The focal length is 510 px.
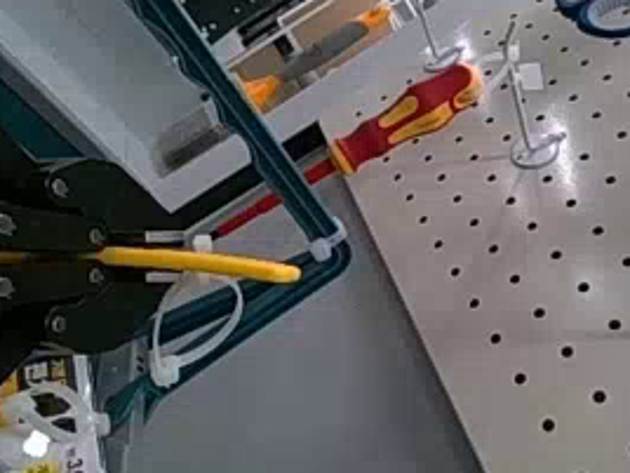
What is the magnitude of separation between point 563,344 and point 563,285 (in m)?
0.04

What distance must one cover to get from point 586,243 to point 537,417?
111 millimetres

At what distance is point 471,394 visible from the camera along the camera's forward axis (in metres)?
0.27

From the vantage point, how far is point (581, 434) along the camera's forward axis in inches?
8.87

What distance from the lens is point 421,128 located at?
302 mm

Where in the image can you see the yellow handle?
[243, 267]

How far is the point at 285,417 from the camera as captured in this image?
14.61 inches

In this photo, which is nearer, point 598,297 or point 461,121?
point 598,297

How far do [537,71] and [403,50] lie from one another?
27.6 cm

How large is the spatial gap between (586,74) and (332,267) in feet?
0.95

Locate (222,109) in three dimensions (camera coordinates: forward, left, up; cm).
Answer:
(17.3, 2.9, 4.1)

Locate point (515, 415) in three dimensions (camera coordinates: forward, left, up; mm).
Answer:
(248, -104, -93)

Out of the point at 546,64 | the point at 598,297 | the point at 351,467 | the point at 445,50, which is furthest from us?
the point at 445,50

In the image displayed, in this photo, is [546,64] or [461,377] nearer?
[461,377]

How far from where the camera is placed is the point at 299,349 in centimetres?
40.3

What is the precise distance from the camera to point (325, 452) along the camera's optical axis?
13.24 inches

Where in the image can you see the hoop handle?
(243, 116)

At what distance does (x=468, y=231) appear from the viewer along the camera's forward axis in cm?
33.9

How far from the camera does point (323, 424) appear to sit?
350 mm
